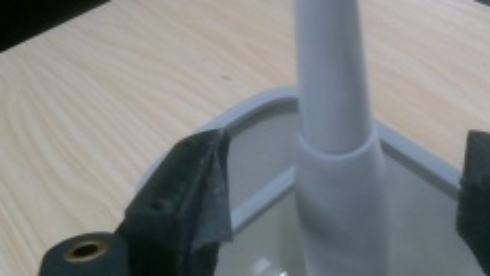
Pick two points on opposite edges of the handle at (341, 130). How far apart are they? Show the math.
Physical size: about 1.5 cm
Edge pixels: (300, 133), (372, 129)
Apparent size = sqrt((372 - 300)^2 + (133 - 129)^2) = 72 px
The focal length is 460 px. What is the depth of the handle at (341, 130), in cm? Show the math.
Distance = focal length * physical size / apparent size = 460 * 1.5 / 72 = 9.6 cm
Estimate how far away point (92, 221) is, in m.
0.27
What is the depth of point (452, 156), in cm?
27.8
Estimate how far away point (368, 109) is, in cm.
9.2
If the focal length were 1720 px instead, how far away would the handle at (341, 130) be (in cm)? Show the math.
Distance = focal length * physical size / apparent size = 1720 * 1.5 / 72 = 35.8 cm
